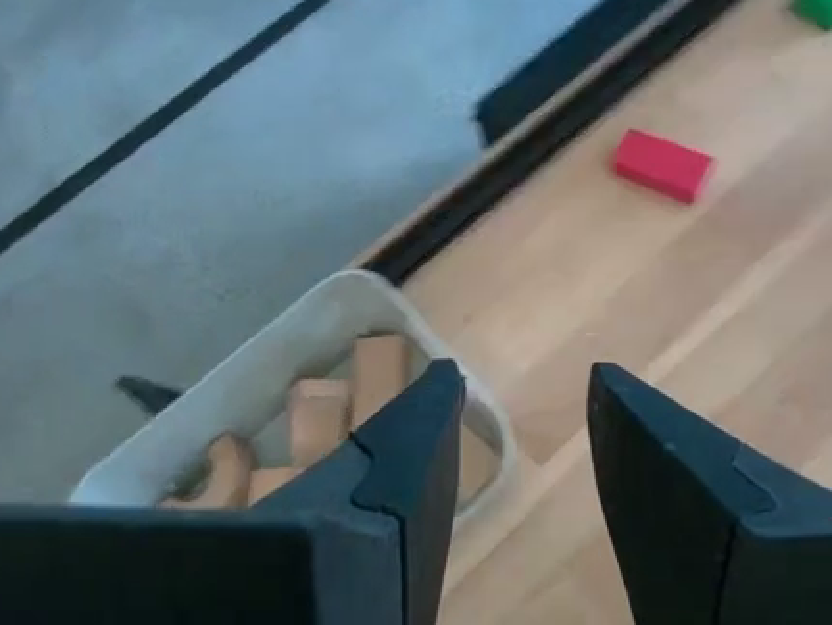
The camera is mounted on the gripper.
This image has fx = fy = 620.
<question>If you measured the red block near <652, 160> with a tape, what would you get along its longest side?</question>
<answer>5.9 cm</answer>
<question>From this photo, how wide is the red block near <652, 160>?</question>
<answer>3.3 cm</answer>
